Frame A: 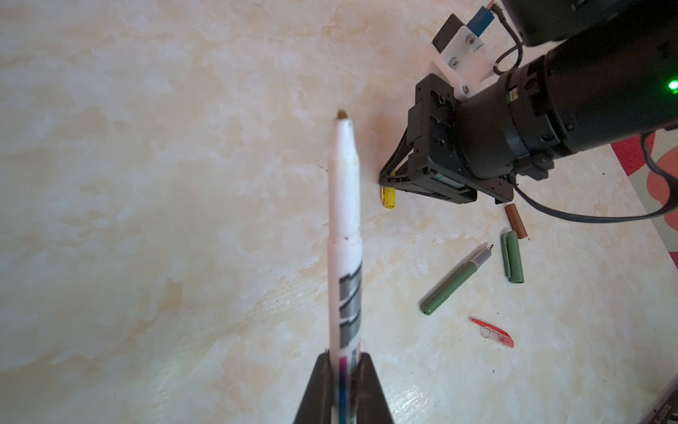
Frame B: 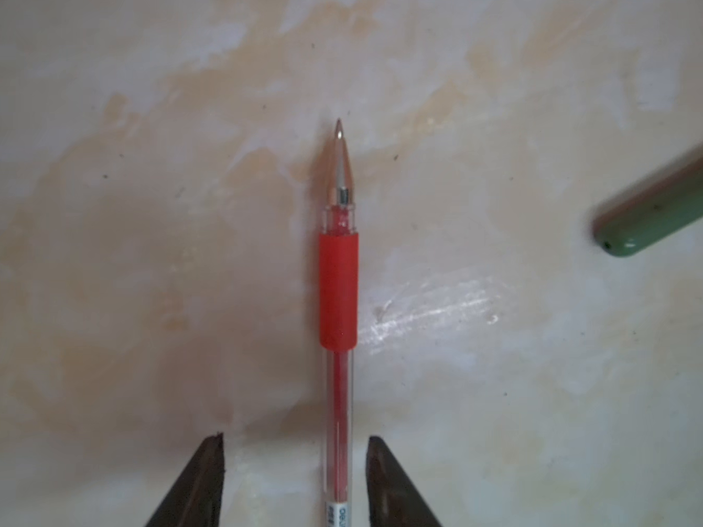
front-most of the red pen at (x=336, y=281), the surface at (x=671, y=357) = red pen at (x=336, y=281)
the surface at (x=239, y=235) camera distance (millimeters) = 91
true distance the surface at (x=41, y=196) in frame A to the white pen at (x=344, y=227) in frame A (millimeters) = 231
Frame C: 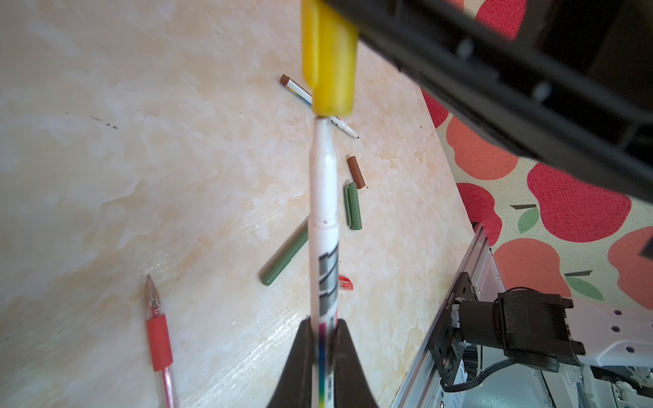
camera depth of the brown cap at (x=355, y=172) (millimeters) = 310
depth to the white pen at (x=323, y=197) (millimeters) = 68
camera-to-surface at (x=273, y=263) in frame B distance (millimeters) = 95
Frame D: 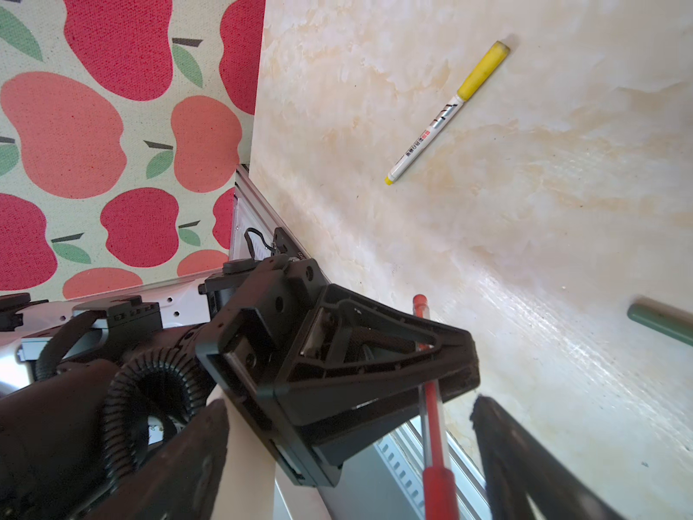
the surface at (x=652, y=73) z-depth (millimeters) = 152
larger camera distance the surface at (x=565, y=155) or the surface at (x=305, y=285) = surface at (x=565, y=155)
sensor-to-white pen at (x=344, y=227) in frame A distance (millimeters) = 70
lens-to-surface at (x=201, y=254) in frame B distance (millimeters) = 90
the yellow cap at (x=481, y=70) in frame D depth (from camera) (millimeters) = 210
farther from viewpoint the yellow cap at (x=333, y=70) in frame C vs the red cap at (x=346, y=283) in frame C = red cap
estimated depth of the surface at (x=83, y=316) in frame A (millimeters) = 170
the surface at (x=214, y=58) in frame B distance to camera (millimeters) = 80
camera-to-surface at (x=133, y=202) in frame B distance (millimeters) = 82
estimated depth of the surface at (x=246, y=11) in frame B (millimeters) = 79
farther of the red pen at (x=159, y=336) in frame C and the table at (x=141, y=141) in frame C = table
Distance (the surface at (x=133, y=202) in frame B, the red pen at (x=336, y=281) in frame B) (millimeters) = 56
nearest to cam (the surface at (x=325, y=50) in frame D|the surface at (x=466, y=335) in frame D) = surface at (x=466, y=335) in frame D
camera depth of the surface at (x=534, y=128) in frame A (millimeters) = 147
